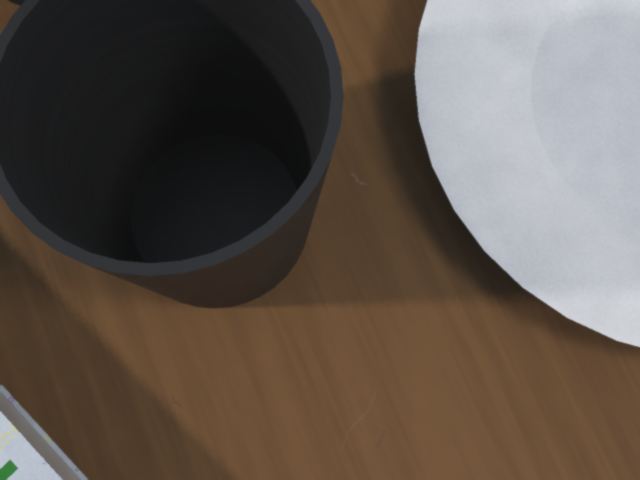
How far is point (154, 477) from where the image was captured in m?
0.33

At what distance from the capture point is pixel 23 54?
0.866ft

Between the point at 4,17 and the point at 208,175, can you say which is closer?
the point at 208,175

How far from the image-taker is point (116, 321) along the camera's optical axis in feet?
1.11

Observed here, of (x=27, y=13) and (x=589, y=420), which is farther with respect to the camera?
(x=589, y=420)

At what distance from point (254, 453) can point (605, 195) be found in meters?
0.14

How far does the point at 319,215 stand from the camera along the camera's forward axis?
0.34 m

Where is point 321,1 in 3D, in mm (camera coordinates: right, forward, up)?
(1, 367, 84)

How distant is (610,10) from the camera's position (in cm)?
35.6

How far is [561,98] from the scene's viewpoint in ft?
1.14

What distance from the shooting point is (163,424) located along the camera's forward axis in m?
0.33

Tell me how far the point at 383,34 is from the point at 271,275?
10.5 cm

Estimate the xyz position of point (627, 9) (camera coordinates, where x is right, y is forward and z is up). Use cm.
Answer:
(10.5, 35.6, 7.9)

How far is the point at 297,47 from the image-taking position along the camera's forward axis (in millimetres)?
273

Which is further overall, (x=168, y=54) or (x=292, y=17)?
(x=168, y=54)

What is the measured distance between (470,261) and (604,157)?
56mm

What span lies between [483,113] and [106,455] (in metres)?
0.16

